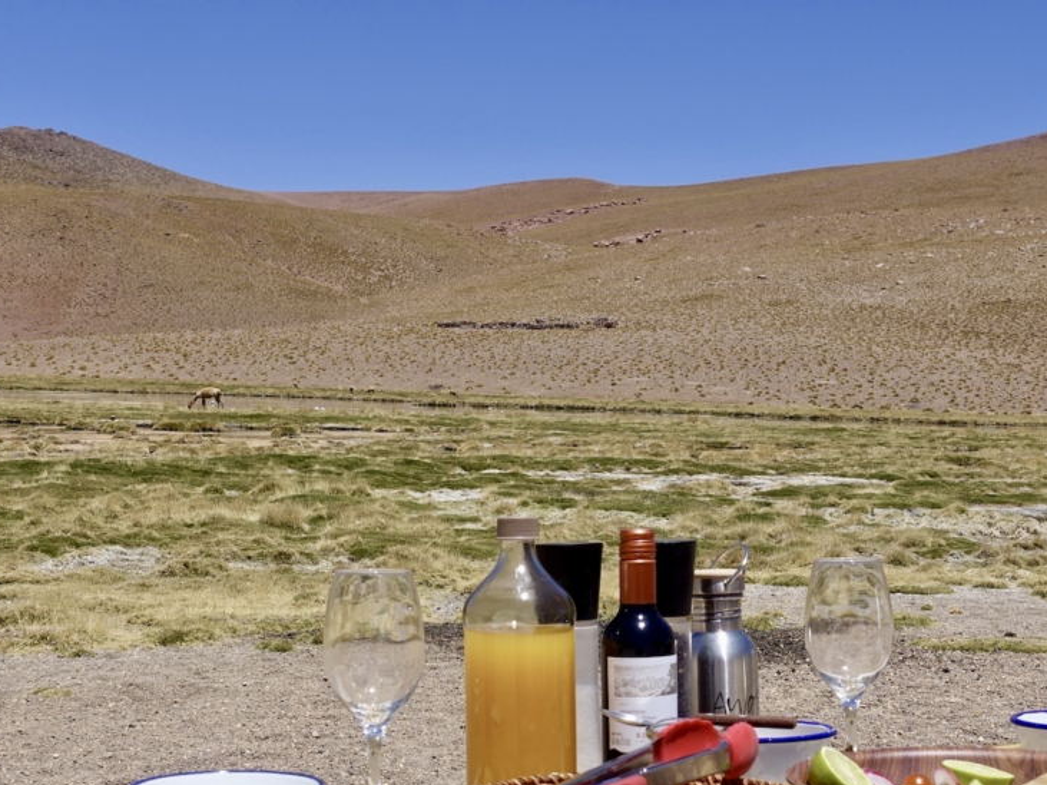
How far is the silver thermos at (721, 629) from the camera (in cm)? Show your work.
Opposite edges: (730, 547), (730, 714)
Physical size across the line of sight ≈ 14.9 cm
Size in the image = 714 − 547 = 167 px
Focal length ≈ 1720 px
Depth = focal length × physical size / size in the image = 1720 × 14.9 / 167 = 153.5 cm
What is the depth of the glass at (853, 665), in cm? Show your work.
Opposite edges: (850, 556), (848, 749)
Physical size across the line of sight ≈ 17.4 cm
Size in the image = √((850 − 848)² + (749 − 556)²) = 193 px
Depth = focal length × physical size / size in the image = 1720 × 17.4 / 193 = 155.1 cm
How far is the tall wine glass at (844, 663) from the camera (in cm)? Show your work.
Opposite edges: (850, 556), (848, 749)
Physical size across the line of sight ≈ 17.4 cm
Size in the image = √((850 − 848)² + (749 − 556)²) = 193 px
Depth = focal length × physical size / size in the image = 1720 × 17.4 / 193 = 155.1 cm
